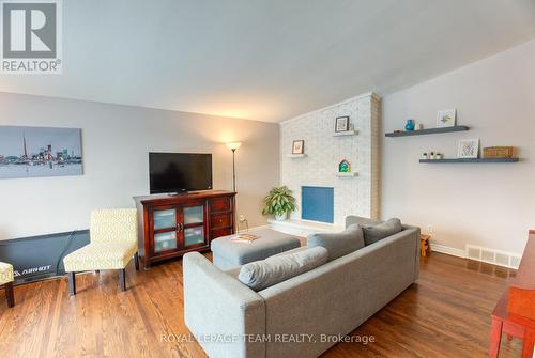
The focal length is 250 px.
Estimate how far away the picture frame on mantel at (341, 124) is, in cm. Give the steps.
Edge pixels: (341, 116), (341, 132)
Actual size: about 29.0 cm
Size in pixels = 132 - 116 = 16 px
Depth = focal length * actual size / size in pixels = 250 * 29.0 / 16 = 453.1 cm
